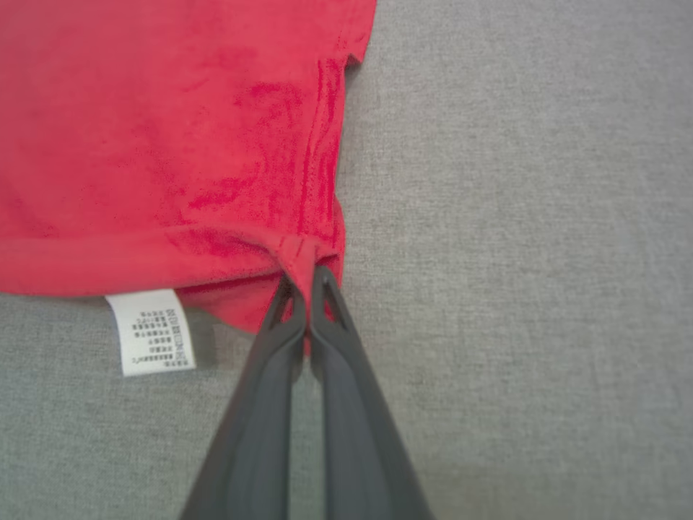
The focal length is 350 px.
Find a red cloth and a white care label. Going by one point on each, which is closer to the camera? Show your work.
Red cloth: at (97, 136), depth ≈ 19.1 cm
White care label: at (155, 338), depth ≈ 11.7 cm
Compare the depths: 11.7 < 19.1
Answer: white care label
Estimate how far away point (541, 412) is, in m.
0.125
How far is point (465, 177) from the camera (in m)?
0.161
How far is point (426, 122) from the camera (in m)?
0.174
